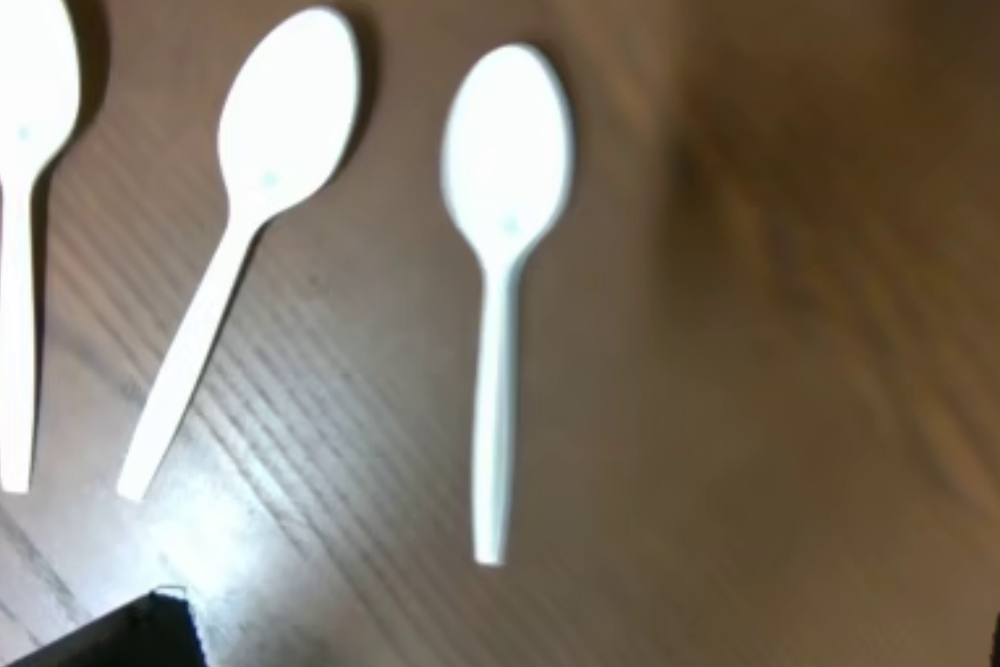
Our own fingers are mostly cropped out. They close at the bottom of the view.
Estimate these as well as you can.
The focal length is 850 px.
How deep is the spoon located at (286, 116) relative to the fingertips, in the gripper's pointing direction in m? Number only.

0.200

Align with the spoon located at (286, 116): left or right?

left

